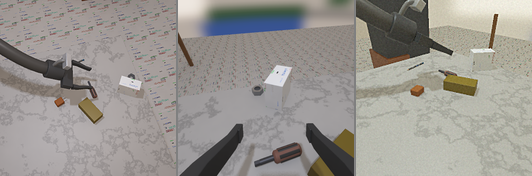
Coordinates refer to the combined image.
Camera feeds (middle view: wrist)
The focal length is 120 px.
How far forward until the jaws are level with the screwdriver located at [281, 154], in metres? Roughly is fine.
~0.05 metres.
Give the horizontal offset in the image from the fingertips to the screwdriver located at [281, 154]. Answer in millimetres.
Right 14 millimetres.
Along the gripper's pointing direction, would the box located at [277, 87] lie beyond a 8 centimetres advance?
Yes.
